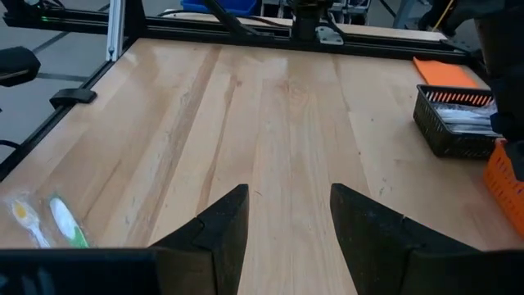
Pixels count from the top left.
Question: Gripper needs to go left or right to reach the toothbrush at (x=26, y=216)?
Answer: Left

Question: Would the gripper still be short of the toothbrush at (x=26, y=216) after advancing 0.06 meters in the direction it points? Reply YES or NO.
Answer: YES

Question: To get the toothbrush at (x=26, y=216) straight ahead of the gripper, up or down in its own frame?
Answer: Down

